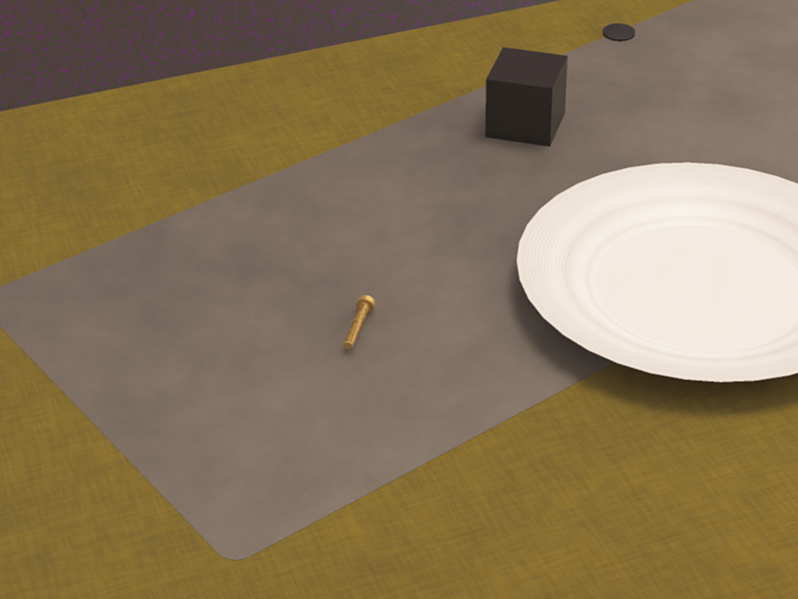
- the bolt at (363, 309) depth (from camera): 895 millimetres.
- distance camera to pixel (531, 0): 1511 millimetres.
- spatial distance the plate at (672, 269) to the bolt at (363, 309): 163 millimetres.
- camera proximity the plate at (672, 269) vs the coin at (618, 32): The plate.
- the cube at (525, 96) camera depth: 1012 millimetres.
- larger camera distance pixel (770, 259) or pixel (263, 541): Pixel (770, 259).
